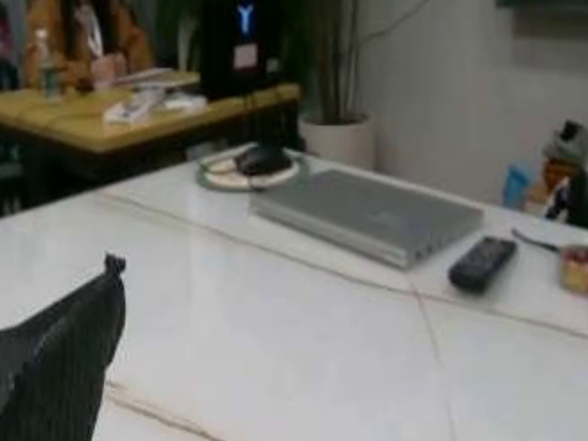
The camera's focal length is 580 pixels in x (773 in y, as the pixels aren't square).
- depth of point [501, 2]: 2.343 metres.
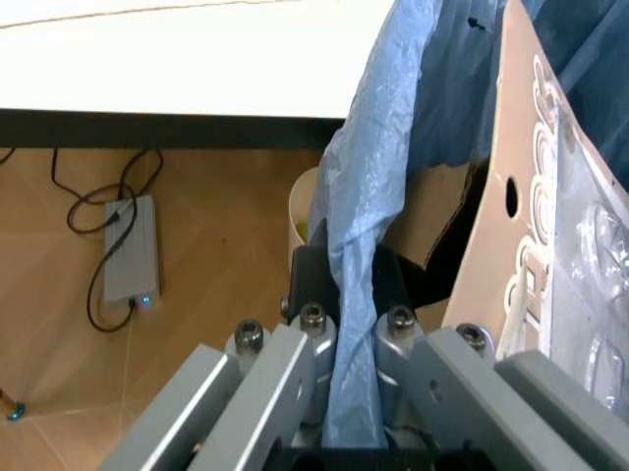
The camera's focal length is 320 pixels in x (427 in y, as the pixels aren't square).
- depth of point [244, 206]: 1.072 metres.
